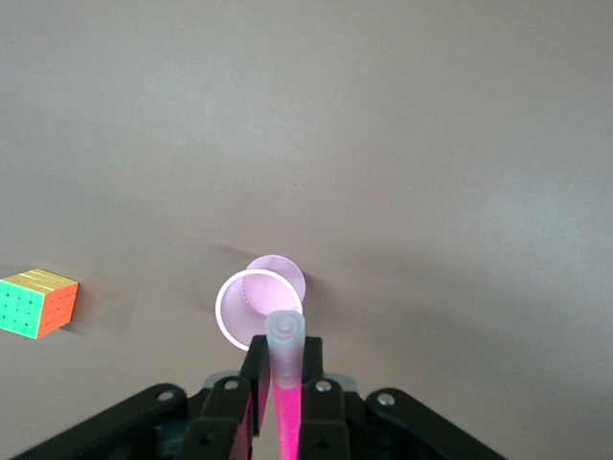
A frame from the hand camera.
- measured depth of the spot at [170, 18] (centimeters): 44
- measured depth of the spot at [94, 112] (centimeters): 46
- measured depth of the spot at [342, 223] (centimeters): 46
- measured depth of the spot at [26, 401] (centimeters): 52
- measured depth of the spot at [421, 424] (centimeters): 10
